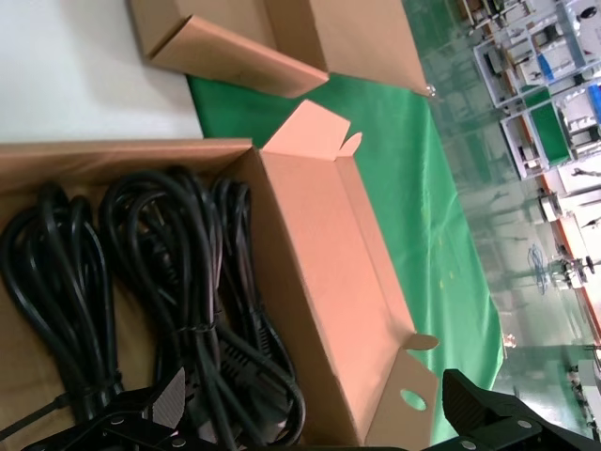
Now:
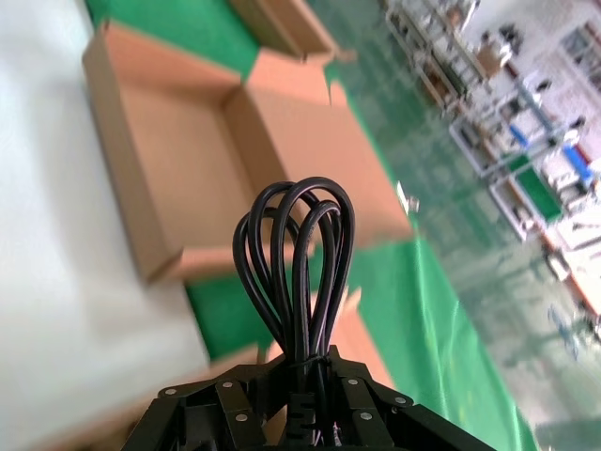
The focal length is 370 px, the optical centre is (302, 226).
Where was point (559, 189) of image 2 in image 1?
[571, 132]
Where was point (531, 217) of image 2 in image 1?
[536, 158]
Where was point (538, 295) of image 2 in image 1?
[524, 235]
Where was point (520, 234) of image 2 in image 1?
[521, 173]
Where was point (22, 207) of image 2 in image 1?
out of view
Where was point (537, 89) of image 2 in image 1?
[578, 17]
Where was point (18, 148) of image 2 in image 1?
out of view
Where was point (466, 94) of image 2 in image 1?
[500, 13]
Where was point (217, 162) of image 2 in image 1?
out of view
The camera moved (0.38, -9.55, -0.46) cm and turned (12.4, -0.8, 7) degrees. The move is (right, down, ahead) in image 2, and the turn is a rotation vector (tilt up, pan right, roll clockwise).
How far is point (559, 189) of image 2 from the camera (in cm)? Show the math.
In image 1: (571, 132)
Lens distortion: small
Corrected for the turn = (571, 132) rotated by (-12.4, 0.8, -7) degrees = (560, 182)
Disparity in y = 182 - 189 = -7 px, too small to triangulate
Depth ≈ 441.8 cm
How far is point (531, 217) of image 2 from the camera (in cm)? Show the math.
In image 1: (536, 158)
Lens distortion: small
Corrected for the turn = (536, 158) rotated by (-12.4, 0.8, -7) degrees = (532, 211)
Disparity in y = 211 - 217 = -6 px, too small to triangulate
Depth ≈ 457.9 cm
